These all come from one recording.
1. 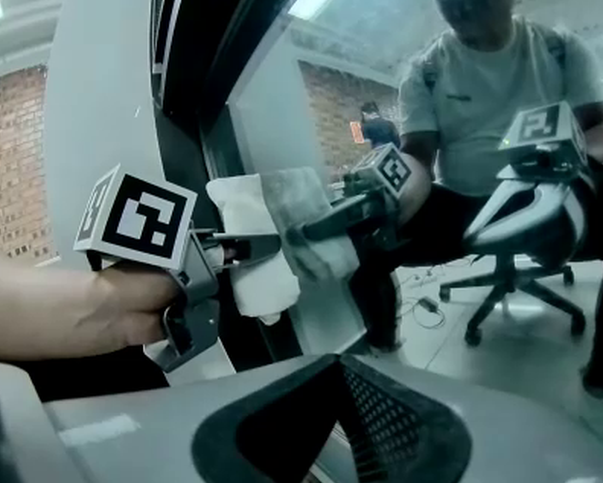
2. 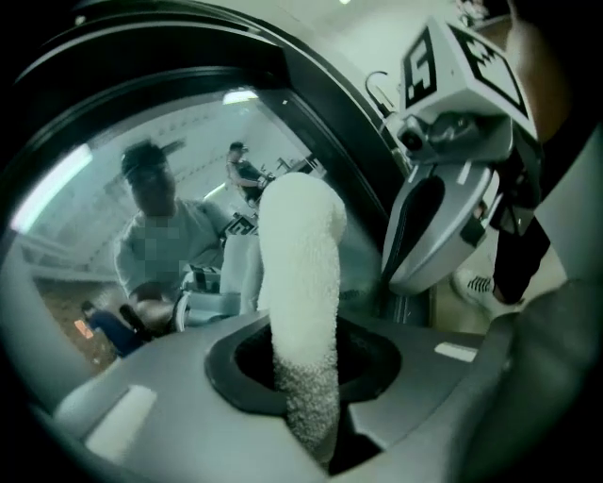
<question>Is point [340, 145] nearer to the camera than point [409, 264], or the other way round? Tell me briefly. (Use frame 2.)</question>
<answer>Should be point [409, 264].</answer>
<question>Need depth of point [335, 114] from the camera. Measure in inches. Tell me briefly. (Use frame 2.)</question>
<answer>About 11.8 in from the camera.</answer>
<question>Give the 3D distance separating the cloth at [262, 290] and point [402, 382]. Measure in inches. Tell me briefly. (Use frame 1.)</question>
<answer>Roughly 7.9 in in a straight line.</answer>
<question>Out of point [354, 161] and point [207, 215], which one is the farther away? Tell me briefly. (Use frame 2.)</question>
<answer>I'd go with point [207, 215].</answer>
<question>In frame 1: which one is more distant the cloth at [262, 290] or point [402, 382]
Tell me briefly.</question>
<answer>That's the cloth at [262, 290].</answer>
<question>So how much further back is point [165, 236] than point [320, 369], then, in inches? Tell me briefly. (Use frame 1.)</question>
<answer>About 3.0 in further away.</answer>
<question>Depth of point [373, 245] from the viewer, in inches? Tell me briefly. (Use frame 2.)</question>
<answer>Roughly 20.8 in from the viewpoint.</answer>
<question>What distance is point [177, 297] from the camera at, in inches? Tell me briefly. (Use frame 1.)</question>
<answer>About 7.3 in.</answer>
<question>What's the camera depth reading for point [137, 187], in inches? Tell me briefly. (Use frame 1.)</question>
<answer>6.3 in from the camera.</answer>
